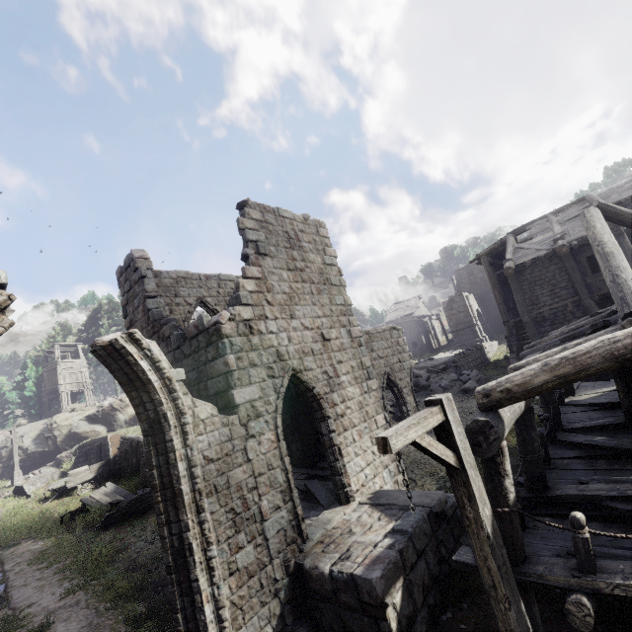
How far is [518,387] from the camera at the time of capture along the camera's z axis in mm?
4914

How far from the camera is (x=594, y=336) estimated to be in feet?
20.0

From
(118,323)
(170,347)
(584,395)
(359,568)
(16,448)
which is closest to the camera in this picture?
(359,568)

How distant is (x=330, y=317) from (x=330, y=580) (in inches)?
282

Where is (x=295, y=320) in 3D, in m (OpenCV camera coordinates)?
(-0.63, 0.14, 9.86)

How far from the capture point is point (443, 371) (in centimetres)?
2248

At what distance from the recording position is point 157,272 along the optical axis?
1309 centimetres

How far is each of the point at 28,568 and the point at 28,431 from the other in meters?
28.4

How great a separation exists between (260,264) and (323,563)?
7.58 metres

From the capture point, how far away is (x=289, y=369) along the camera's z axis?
889 cm

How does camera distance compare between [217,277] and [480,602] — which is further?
[217,277]

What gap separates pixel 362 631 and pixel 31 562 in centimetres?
1317

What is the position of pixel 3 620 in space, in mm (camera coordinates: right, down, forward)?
(-8531, 8315, 8625)

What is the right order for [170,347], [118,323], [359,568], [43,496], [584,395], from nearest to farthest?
1. [359,568]
2. [170,347]
3. [584,395]
4. [43,496]
5. [118,323]

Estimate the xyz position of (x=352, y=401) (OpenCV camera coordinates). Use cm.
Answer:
(120, 284, 1050)

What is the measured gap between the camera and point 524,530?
586cm

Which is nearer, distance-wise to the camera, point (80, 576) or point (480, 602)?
point (480, 602)

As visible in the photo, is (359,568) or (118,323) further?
(118,323)

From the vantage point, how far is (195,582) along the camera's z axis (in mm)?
5625

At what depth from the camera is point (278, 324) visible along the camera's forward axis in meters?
9.29

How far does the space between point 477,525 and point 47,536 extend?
1860cm

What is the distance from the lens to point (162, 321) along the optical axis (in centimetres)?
991

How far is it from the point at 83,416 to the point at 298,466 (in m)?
29.8
